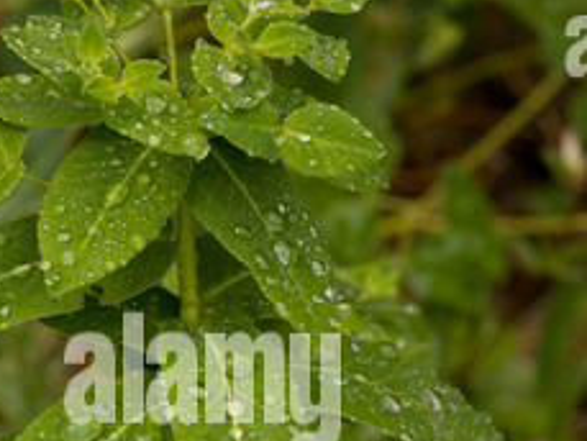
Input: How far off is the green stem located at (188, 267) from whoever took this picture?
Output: The distance from the camera to the green stem located at (188, 267) is 0.300 m.
